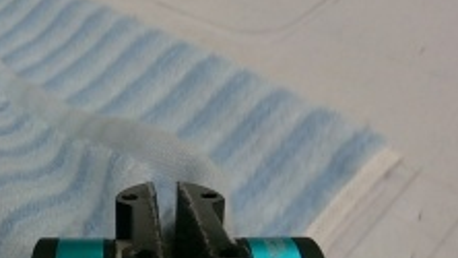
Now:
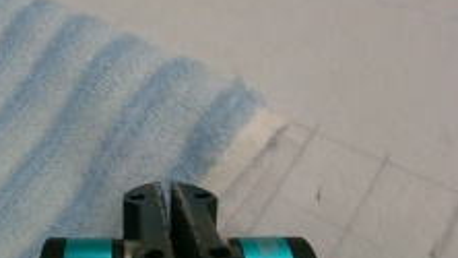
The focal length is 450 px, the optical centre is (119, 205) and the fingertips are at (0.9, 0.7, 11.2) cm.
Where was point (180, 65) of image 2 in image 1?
[323, 112]
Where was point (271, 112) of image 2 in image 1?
[390, 150]
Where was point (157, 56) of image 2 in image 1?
[306, 105]
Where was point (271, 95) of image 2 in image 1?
[390, 140]
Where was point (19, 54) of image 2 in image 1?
[198, 91]
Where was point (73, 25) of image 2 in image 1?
[241, 76]
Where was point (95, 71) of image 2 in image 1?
[261, 110]
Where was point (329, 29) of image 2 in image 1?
[433, 102]
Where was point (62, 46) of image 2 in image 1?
[233, 89]
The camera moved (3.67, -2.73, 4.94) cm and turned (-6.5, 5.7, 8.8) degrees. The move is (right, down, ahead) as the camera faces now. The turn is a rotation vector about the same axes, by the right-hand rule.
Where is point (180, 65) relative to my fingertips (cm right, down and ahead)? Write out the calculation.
Same point in image 1: (323, 112)
Lens distortion: small
Corrected for the turn = (323, 112) rotated by (6.5, -5.7, -8.8) degrees = (257, 35)
Shift in x = 257 - 180 = 77 px
Pixels from centre = 257 - 119 = 138 px
Depth = (focal length * move right - pixels from centre * move ahead) / shift = (450 * 3.67 - 138 * 4.94) / 77 = (1651.5 - 681.72) / 77 = 969.78 / 77 = 12.6 cm
Right of the camera = (x - centre x) * depth / focal length = (180 - 119) * 12.6 / 450 = 1.7 cm
Down from the camera = (y - centre y) * depth / focal length = (65 - 205) * 12.6 / 450 = -3.9 cm
From the fingertips = (right, down, depth) - fingertips = (1.7, -3.9, 12.6) - (0.9, 0.7, 11.2) = (0.8, -4.6, 1.4) cm
Between the fingers? no
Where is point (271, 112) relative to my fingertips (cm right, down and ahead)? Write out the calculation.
Same point in image 1: (390, 150)
Lens distortion: small
Corrected for the turn = (390, 150) rotated by (6.5, -5.7, -8.8) degrees = (323, 65)
Shift in x = 323 - 271 = 52 px
Pixels from centre = 323 - 119 = 204 px
Depth = (focal length * move right - pixels from centre * move ahead) / shift = (450 * 3.67 - 204 * 4.94) / 52 = (1651.5 - 1007.76) / 52 = 643.74 / 52 = 12.4 cm
Right of the camera = (x - centre x) * depth / focal length = (271 - 119) * 12.4 / 450 = 4.2 cm
Down from the camera = (y - centre y) * depth / focal length = (112 - 205) * 12.4 / 450 = -2.6 cm
From the fingertips = (right, down, depth) - fingertips = (4.2, -2.6, 12.4) - (0.9, 0.7, 11.2) = (3.3, -3.3, 1.2) cm
Between the fingers? no
